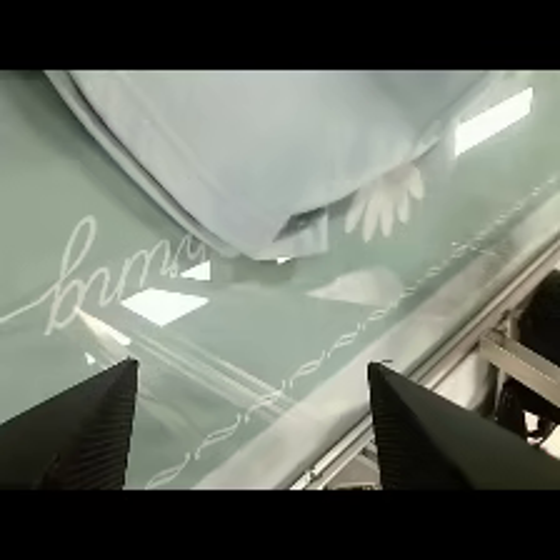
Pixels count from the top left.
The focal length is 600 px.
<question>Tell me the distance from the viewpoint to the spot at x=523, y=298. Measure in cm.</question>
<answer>around 54.3 centimeters</answer>
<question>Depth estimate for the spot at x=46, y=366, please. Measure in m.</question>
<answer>around 0.222 meters</answer>
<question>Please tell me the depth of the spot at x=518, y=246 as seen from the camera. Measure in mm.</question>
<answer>around 542 millimeters</answer>
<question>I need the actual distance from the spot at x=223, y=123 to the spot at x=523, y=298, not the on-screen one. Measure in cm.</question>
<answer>around 39.2 centimeters</answer>
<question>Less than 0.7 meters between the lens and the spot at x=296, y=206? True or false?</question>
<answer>true</answer>
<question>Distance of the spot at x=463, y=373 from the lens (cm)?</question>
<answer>around 50.3 centimeters</answer>
